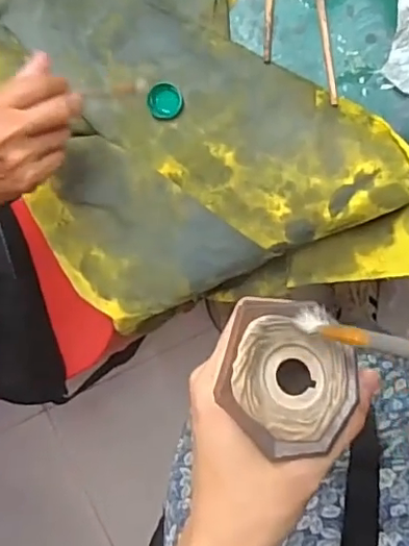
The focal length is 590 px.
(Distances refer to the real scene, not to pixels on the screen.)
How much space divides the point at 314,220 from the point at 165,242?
0.135 metres

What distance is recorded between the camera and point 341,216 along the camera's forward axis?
527mm

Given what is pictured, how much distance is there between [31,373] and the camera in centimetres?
78.1

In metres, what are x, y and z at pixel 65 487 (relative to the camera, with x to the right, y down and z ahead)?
(-0.309, 0.457, 1.371)

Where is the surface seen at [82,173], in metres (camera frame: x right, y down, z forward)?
(-0.110, -0.091, 0.517)

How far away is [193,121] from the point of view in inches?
20.56

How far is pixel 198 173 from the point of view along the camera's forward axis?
529mm

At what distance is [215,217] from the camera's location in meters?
0.524

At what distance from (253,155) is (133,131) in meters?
0.111

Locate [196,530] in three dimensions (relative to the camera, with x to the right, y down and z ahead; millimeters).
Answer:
(-5, 118, 300)

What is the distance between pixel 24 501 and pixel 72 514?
112 mm

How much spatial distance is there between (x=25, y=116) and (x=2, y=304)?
410mm

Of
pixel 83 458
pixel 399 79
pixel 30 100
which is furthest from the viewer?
pixel 83 458

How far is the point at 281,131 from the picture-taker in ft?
1.696

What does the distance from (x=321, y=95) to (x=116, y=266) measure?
0.241m

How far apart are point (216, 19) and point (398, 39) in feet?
0.516

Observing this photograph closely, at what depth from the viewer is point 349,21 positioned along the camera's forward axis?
1.623ft

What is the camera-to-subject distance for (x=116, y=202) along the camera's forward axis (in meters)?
0.523

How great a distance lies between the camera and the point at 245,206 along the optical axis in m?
0.532

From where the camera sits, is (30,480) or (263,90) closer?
(263,90)

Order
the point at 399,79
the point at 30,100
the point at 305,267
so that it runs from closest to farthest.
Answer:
the point at 30,100 < the point at 399,79 < the point at 305,267

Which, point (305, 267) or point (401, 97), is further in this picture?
point (305, 267)

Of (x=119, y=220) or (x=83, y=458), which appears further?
(x=83, y=458)
